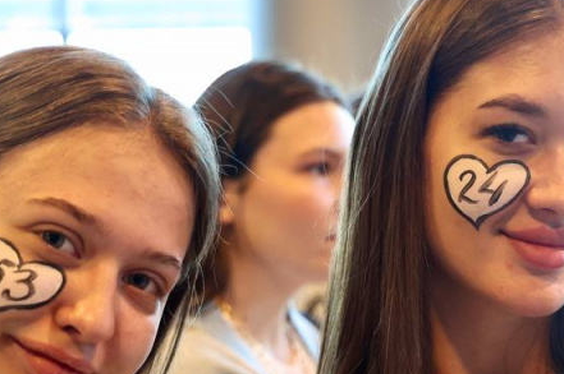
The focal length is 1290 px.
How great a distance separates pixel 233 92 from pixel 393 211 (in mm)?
955

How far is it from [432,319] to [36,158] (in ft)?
1.79

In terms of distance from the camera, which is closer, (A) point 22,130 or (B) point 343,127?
(A) point 22,130

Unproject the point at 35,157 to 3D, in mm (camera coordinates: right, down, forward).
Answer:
(-230, -27, 1244)

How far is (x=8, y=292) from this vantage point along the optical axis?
1196 millimetres

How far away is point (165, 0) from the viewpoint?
936 centimetres

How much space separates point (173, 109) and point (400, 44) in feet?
1.02

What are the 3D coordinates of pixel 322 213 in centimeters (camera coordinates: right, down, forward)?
(7, 5, 232)

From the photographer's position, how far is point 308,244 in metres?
2.32

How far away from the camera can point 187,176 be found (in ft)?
4.36

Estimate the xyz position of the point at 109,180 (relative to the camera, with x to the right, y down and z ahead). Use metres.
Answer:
(-0.16, -0.01, 1.25)

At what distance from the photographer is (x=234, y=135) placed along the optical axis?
2.35 meters

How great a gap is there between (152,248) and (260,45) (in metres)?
3.50

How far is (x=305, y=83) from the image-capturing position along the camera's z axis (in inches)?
95.3

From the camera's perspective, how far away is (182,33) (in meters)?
9.34

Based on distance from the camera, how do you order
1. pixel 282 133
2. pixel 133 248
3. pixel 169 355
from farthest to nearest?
pixel 282 133, pixel 169 355, pixel 133 248

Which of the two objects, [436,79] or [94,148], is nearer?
[94,148]

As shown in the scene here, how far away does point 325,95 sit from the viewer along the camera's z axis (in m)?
2.44

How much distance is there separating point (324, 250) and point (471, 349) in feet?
2.60

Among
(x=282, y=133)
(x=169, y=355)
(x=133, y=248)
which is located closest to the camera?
(x=133, y=248)

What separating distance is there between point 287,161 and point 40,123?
1.11 meters

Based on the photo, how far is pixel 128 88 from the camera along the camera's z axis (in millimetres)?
1327

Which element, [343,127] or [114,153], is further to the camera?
[343,127]
